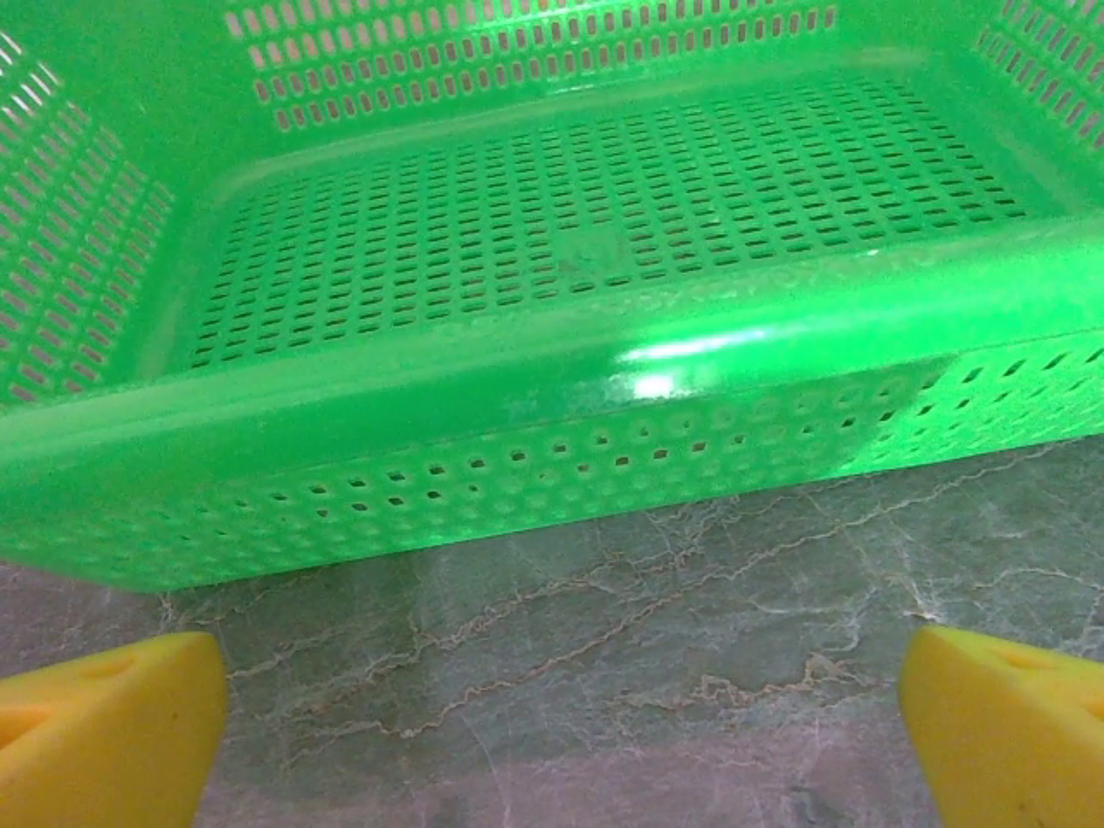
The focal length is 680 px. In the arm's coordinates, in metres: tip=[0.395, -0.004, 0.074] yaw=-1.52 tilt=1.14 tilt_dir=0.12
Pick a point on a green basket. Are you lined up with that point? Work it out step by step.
Green basket: at (570, 370)
Going straight down, the gripper lands at: (602, 757)
Offset right in the picture ≈ 0.006 m (as if seen from straight overhead; perspective puts the point's pixel left of the landing spot)
Offset up in the picture ≈ 0.025 m
Picture right, in the arm's axes = (cos(yaw), sin(yaw)) = (cos(-1.52), sin(-1.52)) = (0.051, -0.999)
Picture up, in the arm's axes = (-sin(yaw), cos(yaw)) = (0.999, 0.051)
Move = offset right · picture right + offset up · picture up = 0.006 · (0.051, -0.999) + 0.025 · (0.999, 0.051) = (0.025, -0.005) m
New position = tip + move = (0.395, -0.004) + (0.025, -0.005) = (0.420, -0.009) m
Length of the move = √(0.025² + (-0.005)²) = 0.025 m
Lined up (within 0.02 m)? 0.025 ≥ 0.02, so no
